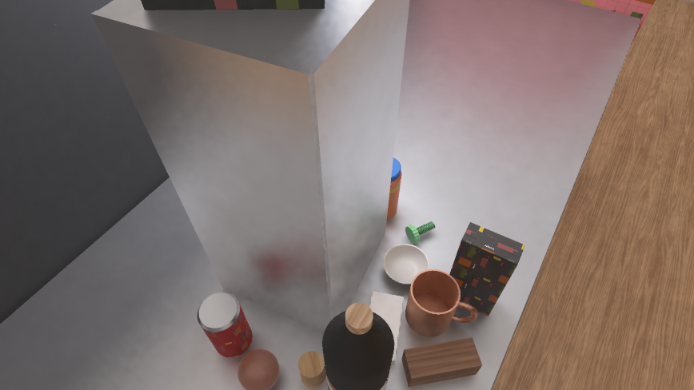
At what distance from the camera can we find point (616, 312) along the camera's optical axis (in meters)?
1.469

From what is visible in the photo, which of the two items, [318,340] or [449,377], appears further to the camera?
[318,340]

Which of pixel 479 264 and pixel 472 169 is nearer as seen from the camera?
pixel 479 264

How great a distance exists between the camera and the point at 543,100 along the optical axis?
3.896ft

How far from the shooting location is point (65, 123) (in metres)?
0.764

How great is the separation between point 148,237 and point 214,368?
1.062 feet

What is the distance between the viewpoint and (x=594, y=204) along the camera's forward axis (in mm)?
1753

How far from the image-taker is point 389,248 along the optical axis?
86.8cm

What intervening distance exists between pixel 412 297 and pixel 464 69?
0.792 m

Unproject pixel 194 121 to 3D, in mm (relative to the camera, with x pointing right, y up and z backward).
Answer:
(-162, 78, -474)

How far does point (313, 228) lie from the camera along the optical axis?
53.1 centimetres

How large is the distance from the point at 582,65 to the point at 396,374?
1.040 metres

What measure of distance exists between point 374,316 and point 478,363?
28.0 cm

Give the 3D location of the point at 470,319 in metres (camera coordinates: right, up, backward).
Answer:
(0.209, -0.211, -0.759)

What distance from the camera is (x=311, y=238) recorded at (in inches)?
21.74

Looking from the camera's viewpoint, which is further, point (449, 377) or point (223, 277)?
point (223, 277)

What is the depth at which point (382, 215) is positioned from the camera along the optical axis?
0.830 meters
